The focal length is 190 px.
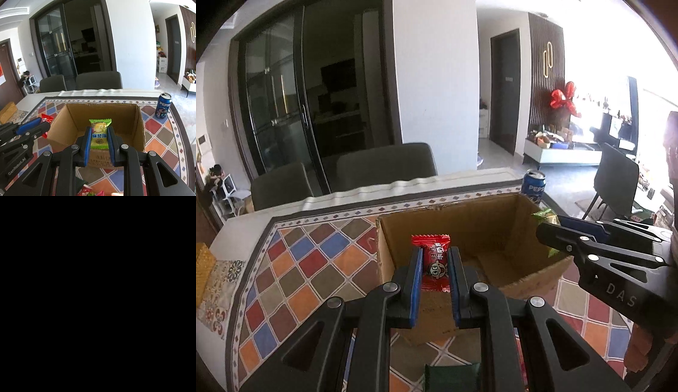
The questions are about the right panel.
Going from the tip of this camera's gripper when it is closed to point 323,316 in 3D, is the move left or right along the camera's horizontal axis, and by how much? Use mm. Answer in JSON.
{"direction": "left", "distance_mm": 42}

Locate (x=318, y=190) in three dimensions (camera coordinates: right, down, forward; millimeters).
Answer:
(-1068, -141, 1455)

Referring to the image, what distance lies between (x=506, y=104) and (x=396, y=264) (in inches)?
129.54

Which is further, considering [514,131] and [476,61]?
[514,131]

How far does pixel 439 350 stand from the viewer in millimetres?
219

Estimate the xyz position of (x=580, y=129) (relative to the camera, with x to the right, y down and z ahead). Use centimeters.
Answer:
(242.8, -124.6, 217.6)

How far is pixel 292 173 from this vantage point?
2.067 feet

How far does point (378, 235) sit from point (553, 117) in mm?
2898

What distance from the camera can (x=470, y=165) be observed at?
153.2 centimetres

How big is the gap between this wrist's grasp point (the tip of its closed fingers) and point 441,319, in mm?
80

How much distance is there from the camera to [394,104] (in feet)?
3.672

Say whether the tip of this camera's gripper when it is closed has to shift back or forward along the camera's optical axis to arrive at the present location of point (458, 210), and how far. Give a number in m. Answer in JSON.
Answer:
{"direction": "forward", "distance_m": 0.139}

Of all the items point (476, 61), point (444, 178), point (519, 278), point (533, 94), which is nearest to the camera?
point (519, 278)

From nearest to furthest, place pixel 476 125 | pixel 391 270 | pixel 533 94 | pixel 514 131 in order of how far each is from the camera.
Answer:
pixel 391 270
pixel 476 125
pixel 533 94
pixel 514 131

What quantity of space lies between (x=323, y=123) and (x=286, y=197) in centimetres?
269.6

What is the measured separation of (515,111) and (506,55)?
1.022 meters

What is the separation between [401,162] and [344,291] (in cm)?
47.8

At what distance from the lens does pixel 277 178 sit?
1.999ft

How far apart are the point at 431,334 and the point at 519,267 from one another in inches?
8.31

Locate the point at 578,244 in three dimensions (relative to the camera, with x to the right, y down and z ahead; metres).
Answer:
(0.095, 0.026, 0.094)

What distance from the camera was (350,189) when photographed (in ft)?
2.056

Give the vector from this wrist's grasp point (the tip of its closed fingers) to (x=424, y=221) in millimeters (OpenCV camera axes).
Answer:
(-15, -11, 135)

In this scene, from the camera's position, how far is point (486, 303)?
0.209 ft

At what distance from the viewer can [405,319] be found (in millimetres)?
60

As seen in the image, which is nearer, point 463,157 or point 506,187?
point 506,187

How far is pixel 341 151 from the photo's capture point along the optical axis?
2919mm

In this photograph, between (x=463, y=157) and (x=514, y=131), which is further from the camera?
(x=514, y=131)
